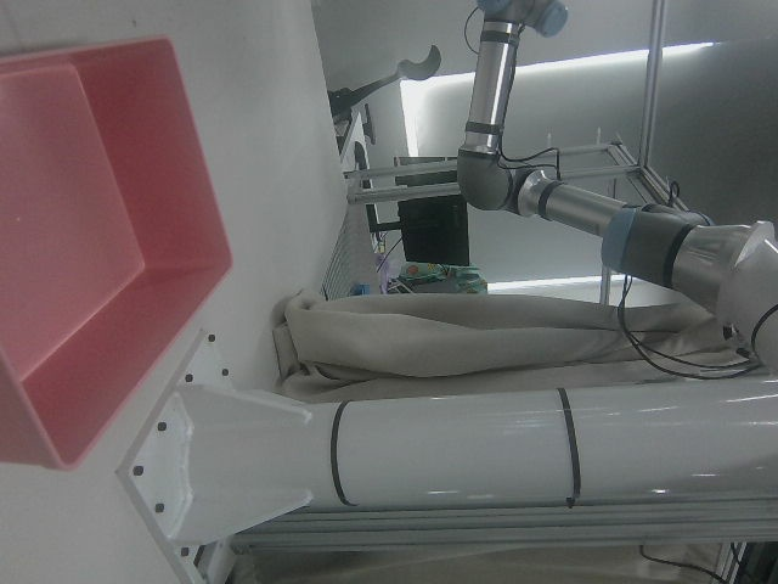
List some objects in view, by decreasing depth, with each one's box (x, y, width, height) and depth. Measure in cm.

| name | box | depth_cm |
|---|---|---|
| aluminum frame | [344, 0, 326, 203] | 166.6 |
| beige fabric cloth | [239, 292, 500, 292] | 100.5 |
| aluminum frame | [232, 498, 546, 56] | 69.8 |
| pink plastic bin | [0, 39, 231, 429] | 57.7 |

